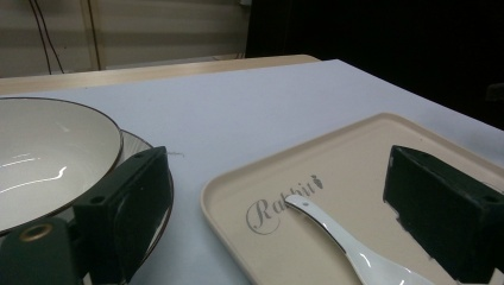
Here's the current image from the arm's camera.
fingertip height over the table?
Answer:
approximately 10.8 centimeters
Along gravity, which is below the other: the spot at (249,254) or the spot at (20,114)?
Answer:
the spot at (249,254)
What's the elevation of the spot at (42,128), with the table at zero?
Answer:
approximately 5.7 centimeters
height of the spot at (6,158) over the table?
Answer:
approximately 4.3 centimeters
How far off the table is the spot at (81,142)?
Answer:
approximately 5.2 centimeters
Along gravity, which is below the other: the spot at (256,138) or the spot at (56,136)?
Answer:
the spot at (256,138)
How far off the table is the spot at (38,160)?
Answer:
approximately 3.9 centimeters
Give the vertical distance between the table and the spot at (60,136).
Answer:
approximately 5.3 centimeters
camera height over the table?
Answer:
approximately 17.8 centimeters
